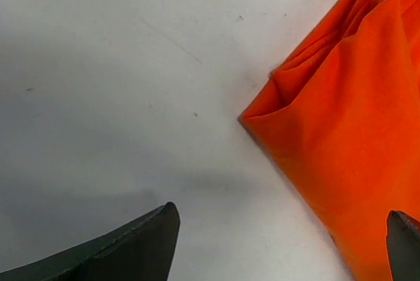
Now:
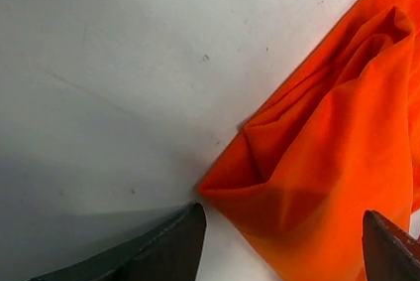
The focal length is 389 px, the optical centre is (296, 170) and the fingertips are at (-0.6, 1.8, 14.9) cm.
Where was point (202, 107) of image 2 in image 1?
[241, 56]
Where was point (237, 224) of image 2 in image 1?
[270, 147]
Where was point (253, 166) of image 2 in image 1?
[280, 100]
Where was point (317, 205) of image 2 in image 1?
[333, 132]
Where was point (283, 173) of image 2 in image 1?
[303, 103]
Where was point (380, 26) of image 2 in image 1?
out of view
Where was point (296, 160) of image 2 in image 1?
[313, 95]
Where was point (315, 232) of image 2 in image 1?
[334, 157]
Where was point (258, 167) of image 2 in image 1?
[284, 101]
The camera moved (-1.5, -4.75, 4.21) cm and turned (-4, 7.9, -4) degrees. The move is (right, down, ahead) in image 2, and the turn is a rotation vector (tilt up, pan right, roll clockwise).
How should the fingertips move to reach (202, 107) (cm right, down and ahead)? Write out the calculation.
In image 1: (241, 56)
Lens distortion: small
Corrected for the turn = (241, 56) rotated by (4, -7.9, 4) degrees = (192, 16)
Disparity in y = 16 - 107 = -91 px
Pixels from centre = 16 - 170 = -154 px
Depth = (focal length × move down - pixels from centre × move ahead) / disparity = (389 × (-4.75) - (-154) × 4.21) / (-91) = (-1847.75 - (-648.34)) / (-91) = -1199.41 / (-91) = 13.2 cm
Right of the camera = (x - centre x) × depth / focal length = (202 - 296) × 13.2 / 389 = -3.2 cm
Down from the camera = (y - centre y) × depth / focal length = (107 - 170) × 13.2 / 389 = -2.1 cm
From the fingertips = (right, down, depth) - fingertips = (-3.2, -2.1, 13.2) - (-0.6, 1.8, 14.9) = (-2.6, -3.9, -1.7) cm
Would closing now pinch that exact spot? no
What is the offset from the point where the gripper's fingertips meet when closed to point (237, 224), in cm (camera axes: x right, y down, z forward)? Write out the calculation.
In image 1: (270, 147)
Lens distortion: small
Corrected for the turn = (270, 147) rotated by (4, -7.9, 4) degrees = (218, 115)
Disparity in y = 115 - 224 = -109 px
Pixels from centre = 115 - 170 = -55 px
Depth = (focal length × move down - pixels from centre × move ahead) / disparity = (389 × (-4.75) - (-55) × 4.21) / (-109) = (-1847.75 - (-231.55)) / (-109) = -1616.2 / (-109) = 14.8 cm
Right of the camera = (x - centre x) × depth / focal length = (237 - 296) × 14.8 / 389 = -2.2 cm
Down from the camera = (y - centre y) × depth / focal length = (224 - 170) × 14.8 / 389 = 2.1 cm
From the fingertips = (right, down, depth) - fingertips = (-2.2, 2.1, 14.8) - (-0.6, 1.8, 14.9) = (-1.6, 0.3, -0.1) cm
Would closing now pinch that exact spot? yes
